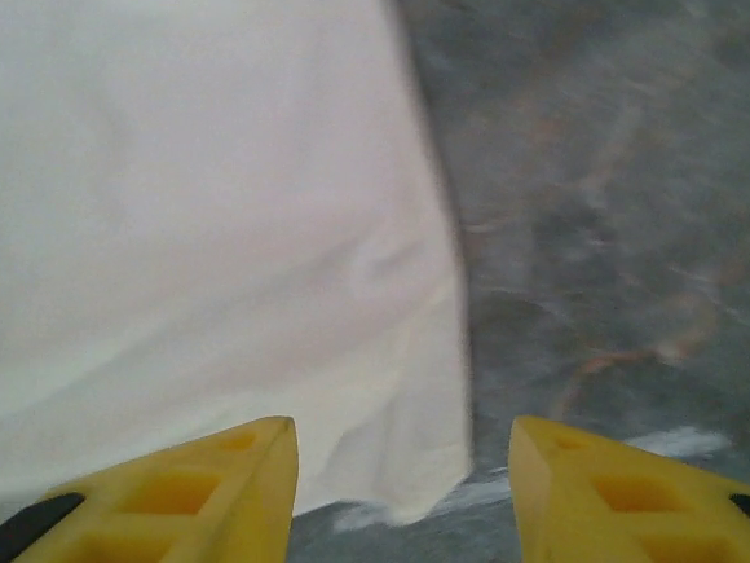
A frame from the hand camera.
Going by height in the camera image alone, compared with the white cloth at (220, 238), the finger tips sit lower.
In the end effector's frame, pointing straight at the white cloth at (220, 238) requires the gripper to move down.
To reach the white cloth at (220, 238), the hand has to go left.
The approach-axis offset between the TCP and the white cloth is 14.4 centimetres.
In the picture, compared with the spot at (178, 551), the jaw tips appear higher.
